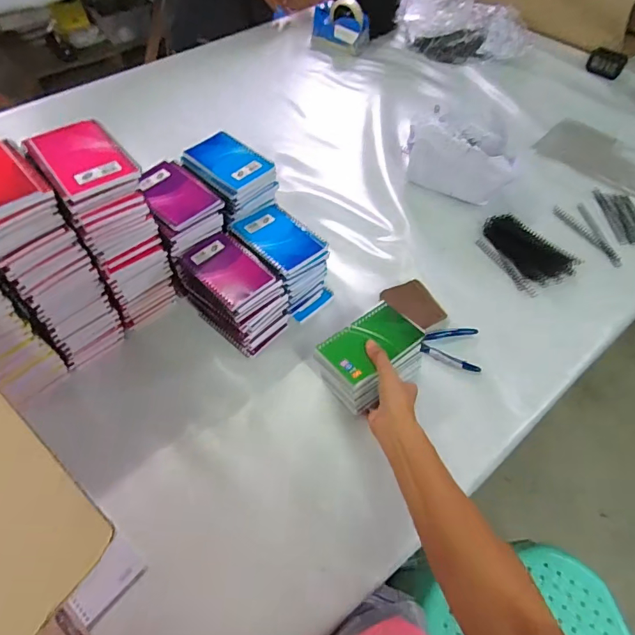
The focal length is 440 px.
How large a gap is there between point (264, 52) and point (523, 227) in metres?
0.91

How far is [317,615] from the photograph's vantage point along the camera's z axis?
0.55 meters

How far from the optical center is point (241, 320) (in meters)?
0.64

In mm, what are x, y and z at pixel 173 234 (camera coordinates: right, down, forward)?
(-209, -120, 639)

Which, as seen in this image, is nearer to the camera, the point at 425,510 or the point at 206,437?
the point at 425,510

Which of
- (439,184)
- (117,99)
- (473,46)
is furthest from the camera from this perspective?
(473,46)

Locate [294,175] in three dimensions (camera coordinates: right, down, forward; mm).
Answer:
(-53, -325, 1008)

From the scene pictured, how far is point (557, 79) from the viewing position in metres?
1.23

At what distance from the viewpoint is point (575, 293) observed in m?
0.78

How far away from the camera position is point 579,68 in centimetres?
122.5

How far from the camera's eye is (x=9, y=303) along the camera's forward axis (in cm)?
54.9

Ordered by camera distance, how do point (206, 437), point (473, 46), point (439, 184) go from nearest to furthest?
point (206, 437) < point (439, 184) < point (473, 46)

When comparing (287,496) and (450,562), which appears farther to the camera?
(287,496)

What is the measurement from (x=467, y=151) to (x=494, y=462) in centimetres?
55.4

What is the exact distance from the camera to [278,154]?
1.07 metres

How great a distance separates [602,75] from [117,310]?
4.624 ft

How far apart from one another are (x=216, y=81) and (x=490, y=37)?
2.569 feet

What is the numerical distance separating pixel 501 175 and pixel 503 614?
0.74 m

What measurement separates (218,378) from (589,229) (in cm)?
77.5

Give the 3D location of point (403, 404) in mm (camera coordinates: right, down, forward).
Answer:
(101, 102, 517)

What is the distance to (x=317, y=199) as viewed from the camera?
93.9cm

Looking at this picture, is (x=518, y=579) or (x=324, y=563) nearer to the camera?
(x=518, y=579)

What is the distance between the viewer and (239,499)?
23.92 inches
